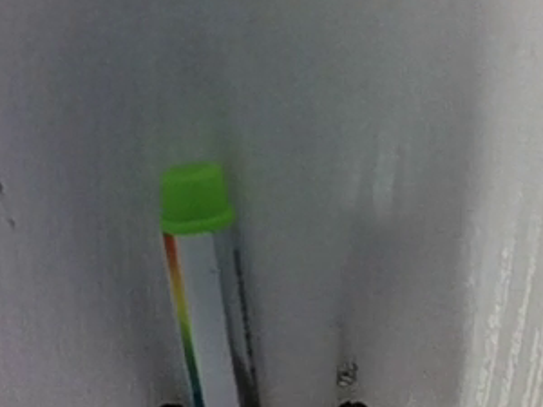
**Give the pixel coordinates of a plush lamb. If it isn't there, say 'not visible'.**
not visible

